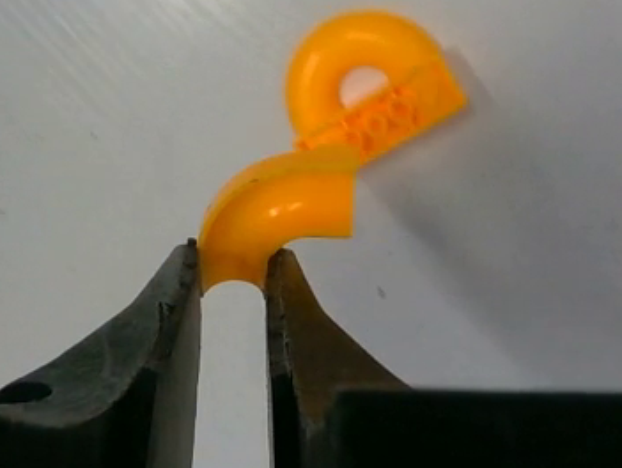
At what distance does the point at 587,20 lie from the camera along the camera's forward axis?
0.589 ft

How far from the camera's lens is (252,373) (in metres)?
0.248

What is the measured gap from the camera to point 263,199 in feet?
0.446

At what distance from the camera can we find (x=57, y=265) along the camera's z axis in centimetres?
24.3

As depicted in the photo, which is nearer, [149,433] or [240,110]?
[149,433]

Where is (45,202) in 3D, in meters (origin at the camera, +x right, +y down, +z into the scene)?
(-0.091, -0.011, 0.233)

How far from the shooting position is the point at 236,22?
194 mm

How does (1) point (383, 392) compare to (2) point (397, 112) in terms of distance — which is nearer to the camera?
(1) point (383, 392)

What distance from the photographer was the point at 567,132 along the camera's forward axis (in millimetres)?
193

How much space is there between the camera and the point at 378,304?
0.227 meters

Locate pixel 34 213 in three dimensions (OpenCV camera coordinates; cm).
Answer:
(-9.6, -0.7, 23.6)

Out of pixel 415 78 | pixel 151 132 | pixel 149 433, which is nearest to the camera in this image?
pixel 149 433

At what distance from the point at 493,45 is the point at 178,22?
89mm

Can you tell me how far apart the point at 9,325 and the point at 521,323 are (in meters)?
0.183

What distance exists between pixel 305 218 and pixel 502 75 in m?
0.084

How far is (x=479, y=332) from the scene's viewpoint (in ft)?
0.738

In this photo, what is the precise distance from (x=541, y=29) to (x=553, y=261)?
68 mm

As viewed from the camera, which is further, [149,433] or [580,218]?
[580,218]

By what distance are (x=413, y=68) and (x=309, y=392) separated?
0.132 metres

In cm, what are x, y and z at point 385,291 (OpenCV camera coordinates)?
(2.3, 1.8, 22.5)

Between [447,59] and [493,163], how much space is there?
3.3cm

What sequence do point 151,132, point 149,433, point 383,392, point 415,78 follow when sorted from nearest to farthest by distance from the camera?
1. point 383,392
2. point 149,433
3. point 415,78
4. point 151,132

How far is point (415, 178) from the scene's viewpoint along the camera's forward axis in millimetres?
206
